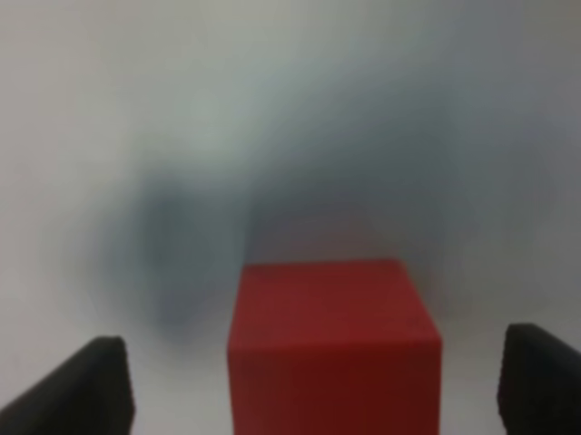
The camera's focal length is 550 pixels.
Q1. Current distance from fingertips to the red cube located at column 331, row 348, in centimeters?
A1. 1.8 cm

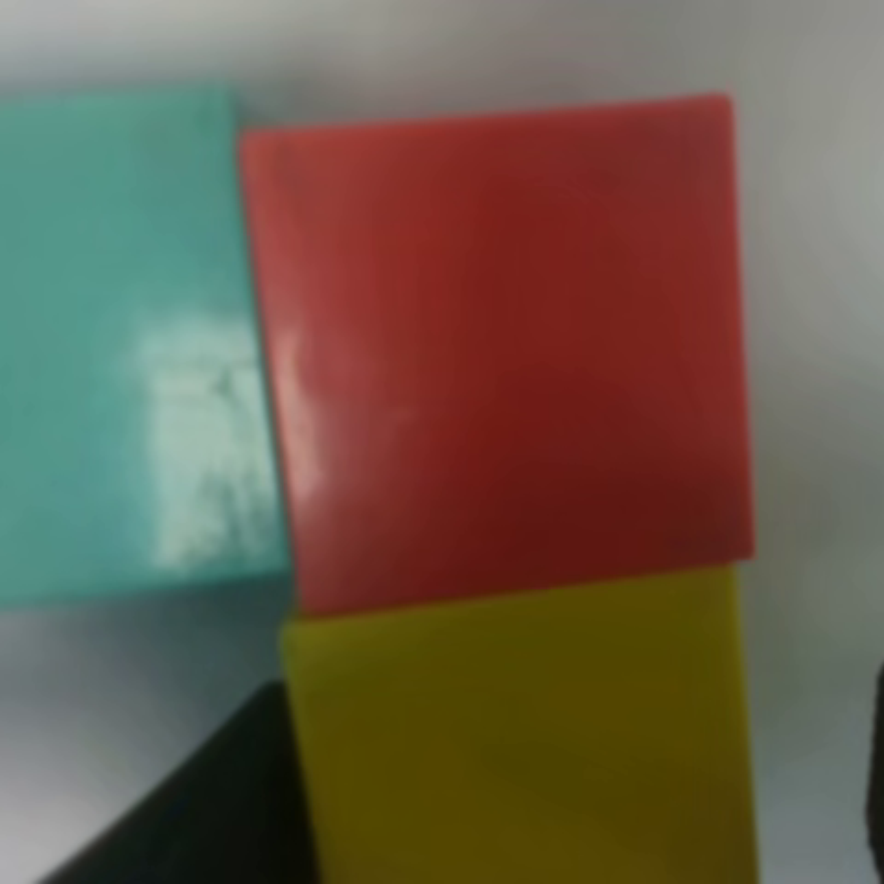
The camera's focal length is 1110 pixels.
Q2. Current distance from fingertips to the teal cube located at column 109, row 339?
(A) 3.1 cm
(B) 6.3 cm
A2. B

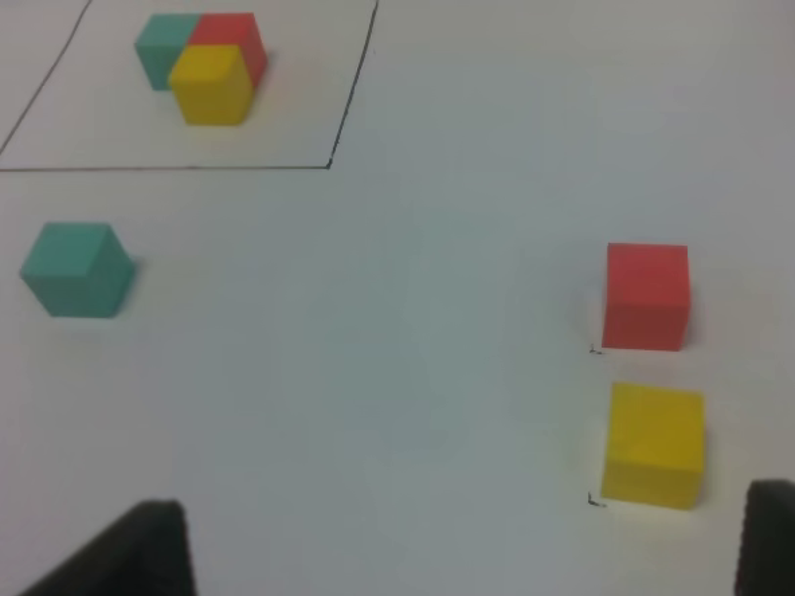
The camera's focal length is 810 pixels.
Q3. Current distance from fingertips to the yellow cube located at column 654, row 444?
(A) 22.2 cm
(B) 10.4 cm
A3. A

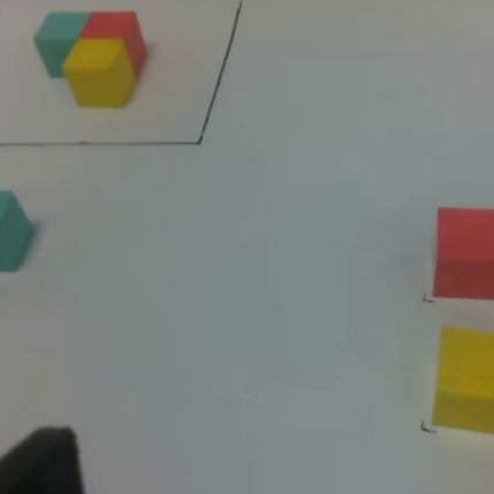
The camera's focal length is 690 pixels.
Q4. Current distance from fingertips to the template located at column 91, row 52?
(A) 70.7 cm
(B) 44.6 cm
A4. B

